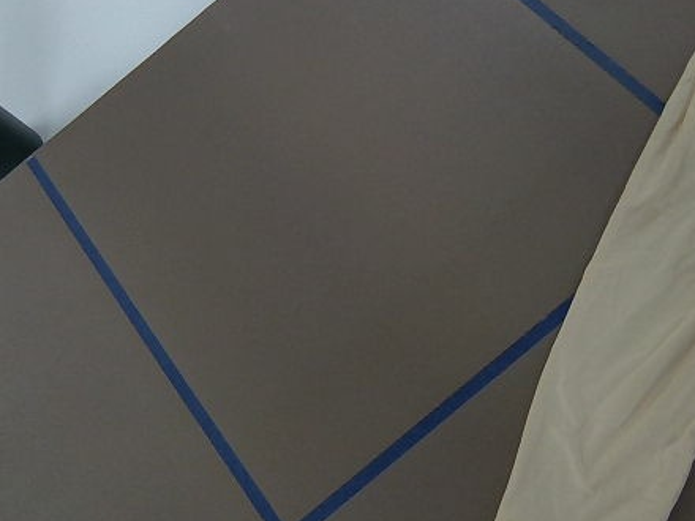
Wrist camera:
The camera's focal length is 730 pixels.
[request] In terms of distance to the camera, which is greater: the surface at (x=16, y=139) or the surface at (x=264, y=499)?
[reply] surface at (x=16, y=139)
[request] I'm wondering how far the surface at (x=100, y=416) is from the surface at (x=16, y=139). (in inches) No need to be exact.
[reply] 13
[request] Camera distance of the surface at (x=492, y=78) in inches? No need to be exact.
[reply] 23
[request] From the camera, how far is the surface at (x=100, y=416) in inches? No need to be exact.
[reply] 22
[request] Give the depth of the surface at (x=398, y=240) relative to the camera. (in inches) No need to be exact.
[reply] 22
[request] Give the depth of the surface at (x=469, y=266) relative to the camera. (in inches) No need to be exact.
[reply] 21
